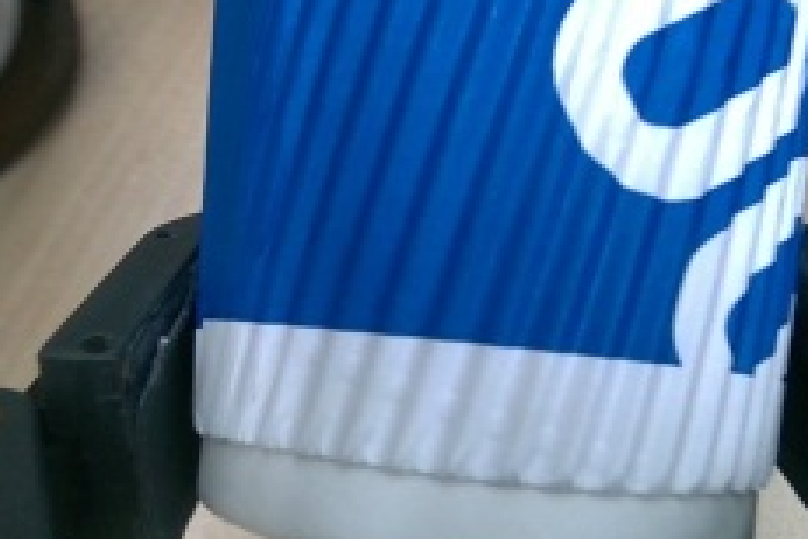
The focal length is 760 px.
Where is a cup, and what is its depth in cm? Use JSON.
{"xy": [498, 148], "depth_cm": 5.7}
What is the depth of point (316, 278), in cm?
6.0
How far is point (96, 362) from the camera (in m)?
0.065
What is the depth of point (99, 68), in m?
0.208
